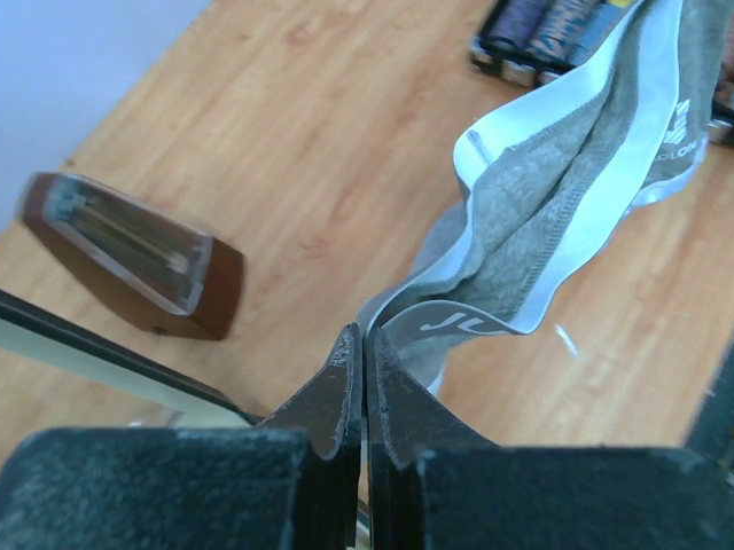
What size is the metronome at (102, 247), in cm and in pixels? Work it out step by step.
Real span ≈ 19.9 cm
Opposite edges: (21, 209), (235, 310)
Span in pixels = √((235 − 21)² + (310 − 209)²) = 237 px
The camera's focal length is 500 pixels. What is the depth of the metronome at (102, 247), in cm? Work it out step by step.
Depth = focal length × real span ÷ span in pixels = 500 × 19.9 ÷ 237 = 42.0 cm
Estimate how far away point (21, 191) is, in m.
0.570
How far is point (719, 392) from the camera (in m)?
0.396
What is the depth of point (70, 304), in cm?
52.2
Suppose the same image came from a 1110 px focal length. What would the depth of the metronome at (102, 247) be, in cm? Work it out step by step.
Depth = focal length × real span ÷ span in pixels = 1110 × 19.9 ÷ 237 = 93.2 cm
